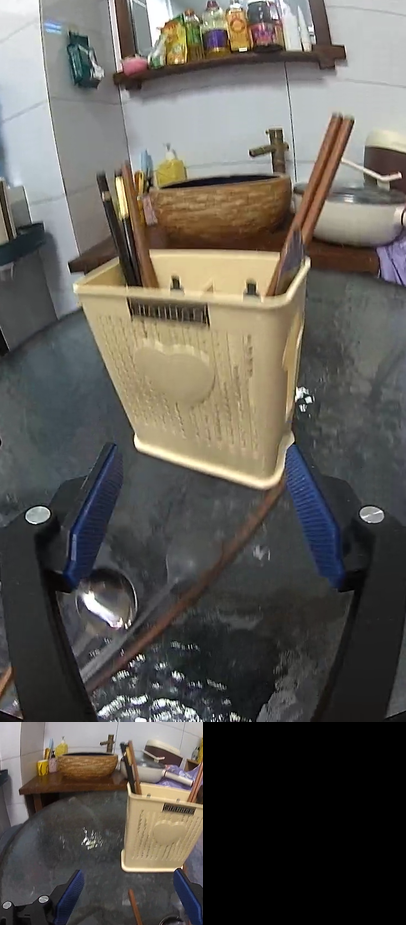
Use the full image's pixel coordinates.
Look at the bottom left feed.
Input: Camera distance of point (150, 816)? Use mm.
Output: Around 194 millimetres.
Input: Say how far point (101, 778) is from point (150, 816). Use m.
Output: The distance is about 0.673 metres.
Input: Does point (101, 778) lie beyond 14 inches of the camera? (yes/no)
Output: Yes.
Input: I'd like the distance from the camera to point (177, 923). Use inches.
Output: Estimated at 5.6 inches.
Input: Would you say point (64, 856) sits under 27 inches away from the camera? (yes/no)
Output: Yes.
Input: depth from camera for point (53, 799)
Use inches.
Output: The depth is 37.5 inches.
